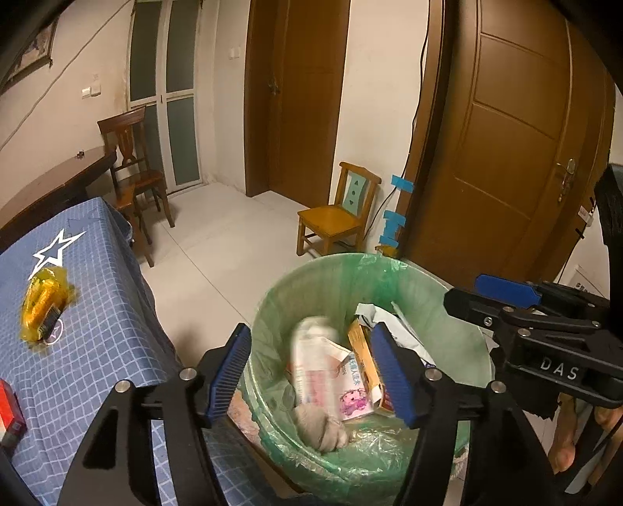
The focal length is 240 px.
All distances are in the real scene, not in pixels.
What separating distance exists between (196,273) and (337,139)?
112.9cm

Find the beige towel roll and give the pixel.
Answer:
(321, 431)

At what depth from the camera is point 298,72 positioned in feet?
4.084

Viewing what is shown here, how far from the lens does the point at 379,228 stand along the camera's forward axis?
1259mm

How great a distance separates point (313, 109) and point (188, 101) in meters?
1.357

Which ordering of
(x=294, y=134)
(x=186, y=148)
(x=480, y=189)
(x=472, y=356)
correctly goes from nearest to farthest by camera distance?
(x=472, y=356) → (x=480, y=189) → (x=294, y=134) → (x=186, y=148)

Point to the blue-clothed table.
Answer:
[101, 310]

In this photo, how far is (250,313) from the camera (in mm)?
1149

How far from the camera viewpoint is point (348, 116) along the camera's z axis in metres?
1.057

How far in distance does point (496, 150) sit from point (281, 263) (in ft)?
4.499

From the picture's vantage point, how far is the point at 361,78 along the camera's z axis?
897mm

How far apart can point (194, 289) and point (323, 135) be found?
4.083 ft

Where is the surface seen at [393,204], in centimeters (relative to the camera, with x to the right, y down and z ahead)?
(41.0, -31.5, 113.1)

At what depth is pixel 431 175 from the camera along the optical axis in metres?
1.101

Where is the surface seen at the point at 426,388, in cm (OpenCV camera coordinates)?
(4.1, 4.4, 7.0)

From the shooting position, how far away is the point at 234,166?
1.963 m

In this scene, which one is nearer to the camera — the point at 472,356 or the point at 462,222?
the point at 472,356

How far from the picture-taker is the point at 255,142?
1.730m

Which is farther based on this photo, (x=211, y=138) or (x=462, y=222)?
(x=211, y=138)
